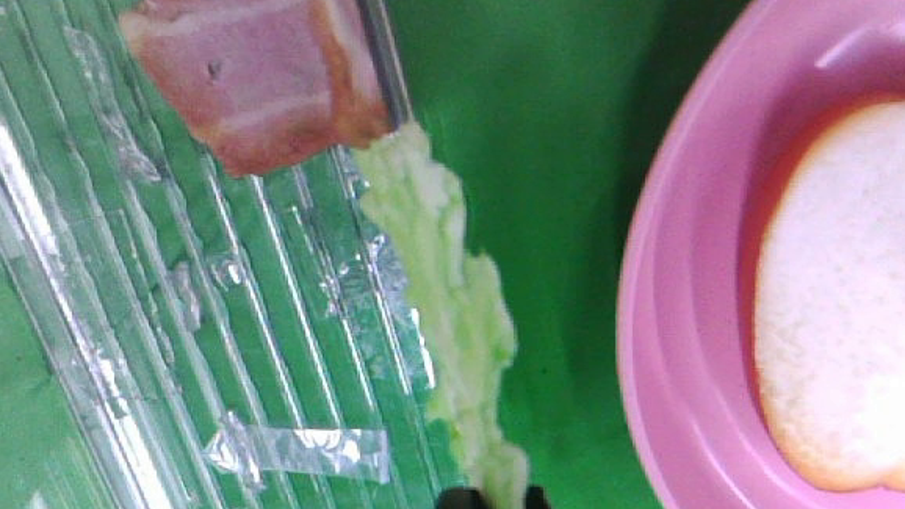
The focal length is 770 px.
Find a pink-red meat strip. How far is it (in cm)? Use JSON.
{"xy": [262, 79], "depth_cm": 18.3}
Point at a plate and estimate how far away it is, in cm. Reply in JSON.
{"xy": [677, 359], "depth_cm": 19.3}
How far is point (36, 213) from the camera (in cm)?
20.5
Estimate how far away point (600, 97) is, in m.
0.182
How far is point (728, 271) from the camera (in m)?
0.189
